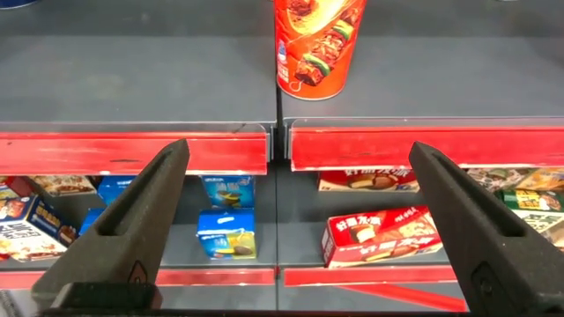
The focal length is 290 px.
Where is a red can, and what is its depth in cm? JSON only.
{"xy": [318, 23], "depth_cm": 22.1}
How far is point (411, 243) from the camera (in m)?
0.533
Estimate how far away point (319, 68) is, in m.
0.250
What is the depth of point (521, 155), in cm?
27.3
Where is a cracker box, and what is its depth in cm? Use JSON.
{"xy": [367, 238], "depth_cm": 51.3}
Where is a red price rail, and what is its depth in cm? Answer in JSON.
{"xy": [347, 143], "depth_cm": 26.5}
